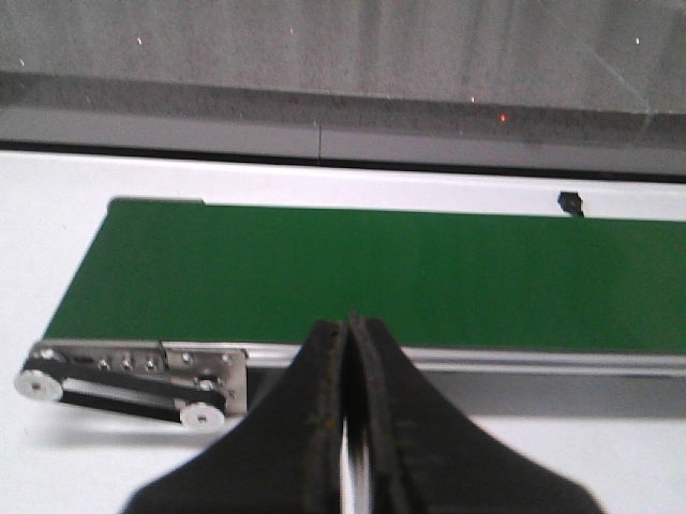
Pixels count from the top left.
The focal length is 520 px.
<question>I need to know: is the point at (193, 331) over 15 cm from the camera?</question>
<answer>yes</answer>
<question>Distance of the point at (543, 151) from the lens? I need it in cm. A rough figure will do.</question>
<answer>~64 cm</answer>
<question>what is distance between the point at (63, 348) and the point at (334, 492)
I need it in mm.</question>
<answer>~317 mm</answer>
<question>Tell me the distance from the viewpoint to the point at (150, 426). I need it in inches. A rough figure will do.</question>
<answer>~14 in</answer>
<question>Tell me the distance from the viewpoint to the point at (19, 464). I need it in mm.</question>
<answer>~339 mm</answer>
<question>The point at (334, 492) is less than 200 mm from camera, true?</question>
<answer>yes</answer>
